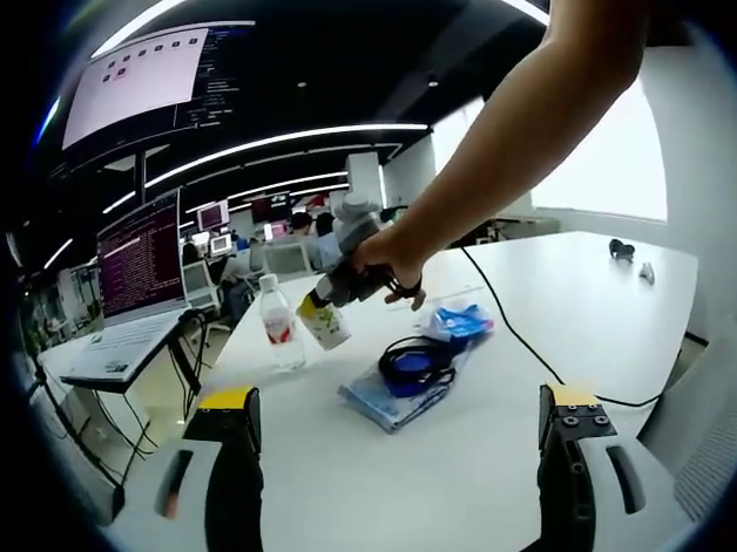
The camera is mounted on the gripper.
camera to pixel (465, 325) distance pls 0.42m
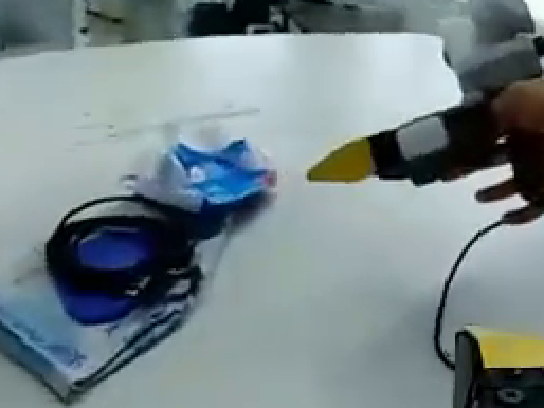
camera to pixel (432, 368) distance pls 0.28m
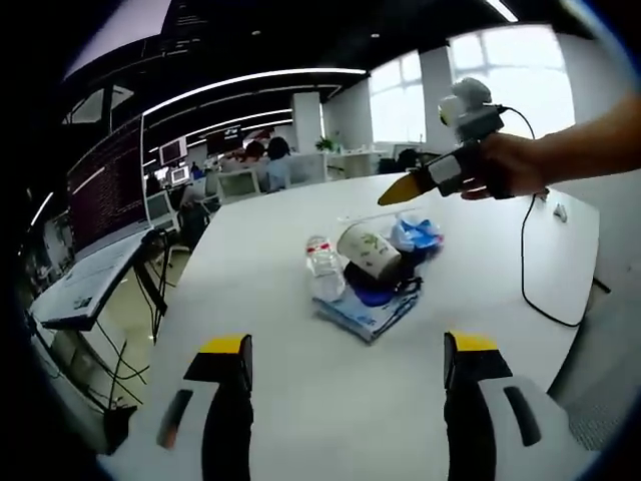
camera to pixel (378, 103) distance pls 3.78m
